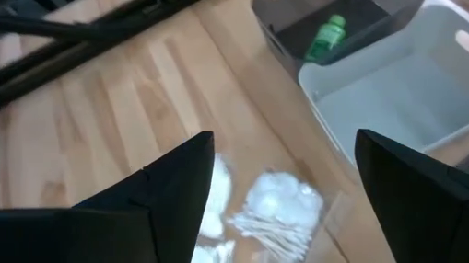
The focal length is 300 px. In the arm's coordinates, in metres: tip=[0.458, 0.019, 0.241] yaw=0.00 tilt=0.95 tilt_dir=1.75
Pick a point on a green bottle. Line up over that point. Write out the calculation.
Green bottle: pixel (331, 34)
Going straight down, the gripper lands at: (332, 238)
Offset right in the image ≈ 0.031 m
Offset up in the image ≈ 0.250 m
Image right, in the arm's axes = (cos(yaw), sin(yaw)) = (cos(0.00), sin(0.00)) = (1.000, 0.000)
Image up, in the arm's axes = (-sin(yaw), cos(yaw)) = (0.000, 1.000)
Move = offset right · image right + offset up · image up = 0.031 · (1.000, 0.000) + 0.250 · (0.000, 1.000) = (0.031, 0.250) m
Goal = tip + move = (0.458, 0.019) + (0.031, 0.250) = (0.489, 0.269) m
Distance to move = √(0.031² + 0.250²) = 0.252 m
Lined up before the move (within 0.02 m)? 0.252 ≥ 0.02, so no
